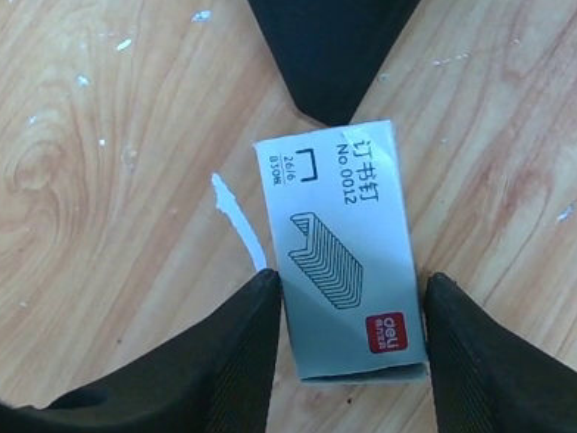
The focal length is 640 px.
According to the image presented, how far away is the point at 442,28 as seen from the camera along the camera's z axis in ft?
0.479

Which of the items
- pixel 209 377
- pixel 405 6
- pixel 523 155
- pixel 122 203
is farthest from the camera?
pixel 122 203

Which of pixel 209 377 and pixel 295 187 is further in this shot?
pixel 295 187

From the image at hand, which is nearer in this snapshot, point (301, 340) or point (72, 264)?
point (301, 340)

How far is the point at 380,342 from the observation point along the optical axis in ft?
0.454

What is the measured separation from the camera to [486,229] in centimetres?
14.8

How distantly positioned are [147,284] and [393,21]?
0.090 metres

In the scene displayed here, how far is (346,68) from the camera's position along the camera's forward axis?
0.134 m

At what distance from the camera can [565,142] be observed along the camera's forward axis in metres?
0.142

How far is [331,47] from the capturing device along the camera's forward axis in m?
0.132

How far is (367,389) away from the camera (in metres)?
0.157

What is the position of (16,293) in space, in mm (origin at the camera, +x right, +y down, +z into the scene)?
(-70, 20, 174)

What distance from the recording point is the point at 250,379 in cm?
10.3

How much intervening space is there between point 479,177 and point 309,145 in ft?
0.139

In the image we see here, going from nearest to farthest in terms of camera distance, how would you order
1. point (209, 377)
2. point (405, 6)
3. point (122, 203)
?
point (209, 377), point (405, 6), point (122, 203)

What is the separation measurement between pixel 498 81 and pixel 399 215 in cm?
4.2

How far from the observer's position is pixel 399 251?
0.135 m

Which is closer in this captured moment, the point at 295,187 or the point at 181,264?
the point at 295,187

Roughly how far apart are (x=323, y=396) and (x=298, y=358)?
0.075 ft

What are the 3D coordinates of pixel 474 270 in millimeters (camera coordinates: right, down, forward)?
(45, 13, 149)

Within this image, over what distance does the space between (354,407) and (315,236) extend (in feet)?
0.159

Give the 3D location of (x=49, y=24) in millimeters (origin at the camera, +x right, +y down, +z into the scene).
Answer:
(-60, -49, 166)

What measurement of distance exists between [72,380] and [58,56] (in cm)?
8.4
